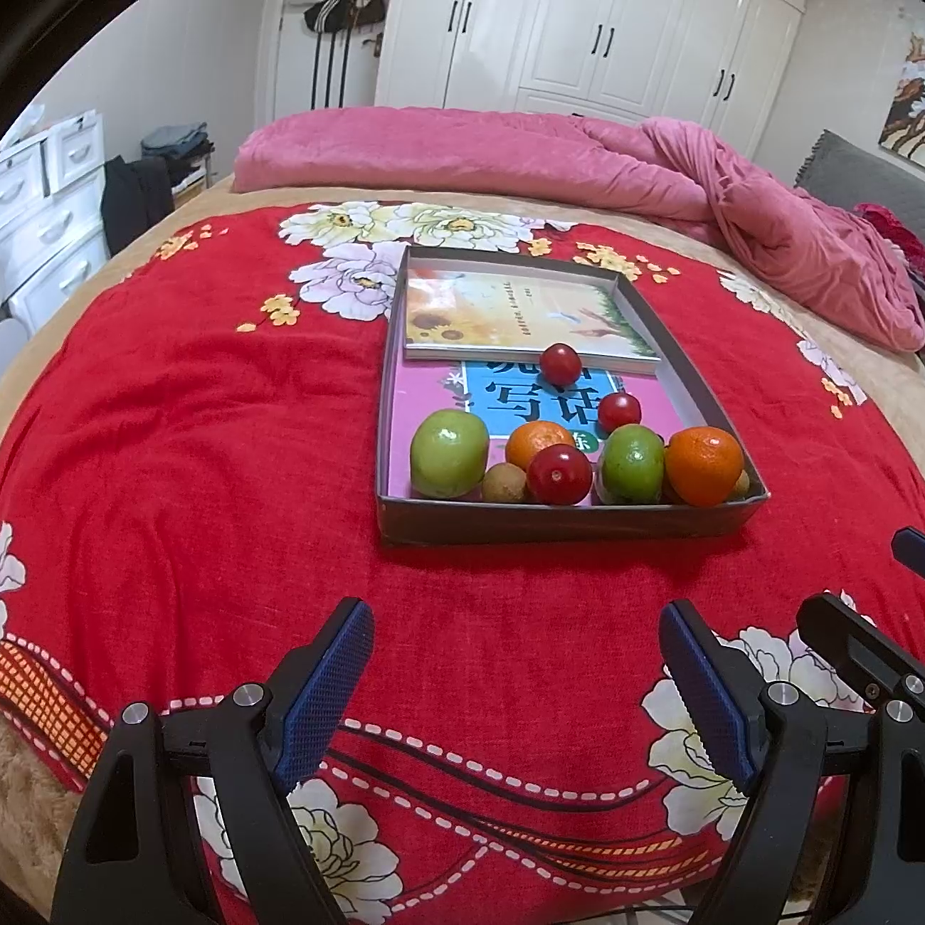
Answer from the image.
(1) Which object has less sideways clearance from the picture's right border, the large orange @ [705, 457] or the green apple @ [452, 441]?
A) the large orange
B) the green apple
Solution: A
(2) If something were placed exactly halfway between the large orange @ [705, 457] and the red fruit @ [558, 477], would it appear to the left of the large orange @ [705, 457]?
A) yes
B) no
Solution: A
